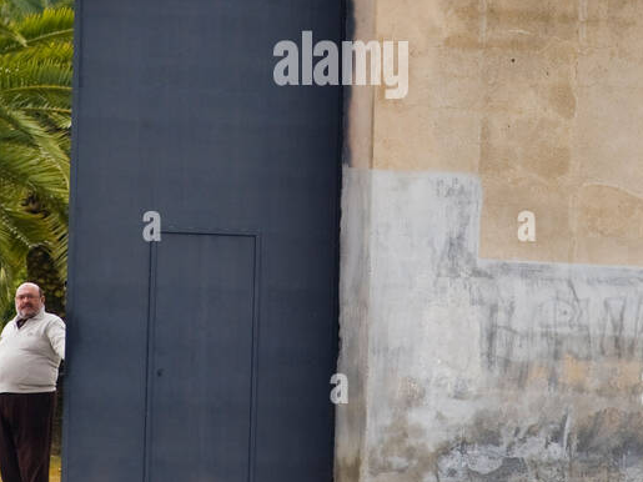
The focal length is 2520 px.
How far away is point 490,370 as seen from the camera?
15.5 meters

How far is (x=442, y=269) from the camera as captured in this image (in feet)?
50.3

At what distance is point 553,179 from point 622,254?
65 centimetres

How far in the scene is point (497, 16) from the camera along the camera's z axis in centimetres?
1552

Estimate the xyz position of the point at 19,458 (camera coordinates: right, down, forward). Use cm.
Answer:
(-184, 132, 1544)

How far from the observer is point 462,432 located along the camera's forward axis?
50.6 feet

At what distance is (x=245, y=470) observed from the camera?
15.6 m

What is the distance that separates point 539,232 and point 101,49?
2930 millimetres

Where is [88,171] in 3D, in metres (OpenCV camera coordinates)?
(-1.43, -0.43, 15.49)

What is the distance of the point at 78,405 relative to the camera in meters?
15.4

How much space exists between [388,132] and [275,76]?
92 cm

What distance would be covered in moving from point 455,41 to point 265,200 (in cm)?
155

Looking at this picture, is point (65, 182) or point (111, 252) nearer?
point (111, 252)

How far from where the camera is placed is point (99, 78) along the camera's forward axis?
1553 centimetres

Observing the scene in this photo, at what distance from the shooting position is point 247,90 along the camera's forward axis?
51.5ft

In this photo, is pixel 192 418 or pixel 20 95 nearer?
pixel 192 418

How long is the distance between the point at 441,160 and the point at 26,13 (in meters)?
16.8

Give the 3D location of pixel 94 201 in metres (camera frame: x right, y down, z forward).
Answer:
(-1.39, -0.24, 15.48)

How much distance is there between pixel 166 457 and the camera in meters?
15.5

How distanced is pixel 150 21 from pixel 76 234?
1.39 m
